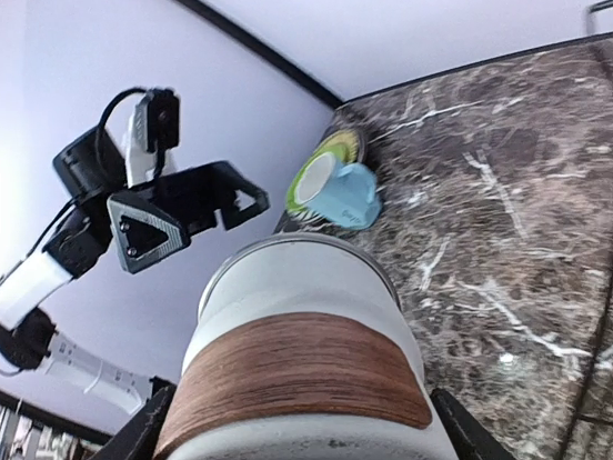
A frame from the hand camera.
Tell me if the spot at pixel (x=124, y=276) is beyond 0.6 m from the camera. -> yes
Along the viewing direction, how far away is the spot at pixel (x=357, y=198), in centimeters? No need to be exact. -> 52 cm
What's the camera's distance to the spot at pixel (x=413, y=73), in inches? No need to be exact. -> 27 in
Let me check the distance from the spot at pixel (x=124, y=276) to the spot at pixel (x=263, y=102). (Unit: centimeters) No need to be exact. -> 51 cm
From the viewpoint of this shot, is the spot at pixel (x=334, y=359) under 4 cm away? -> no
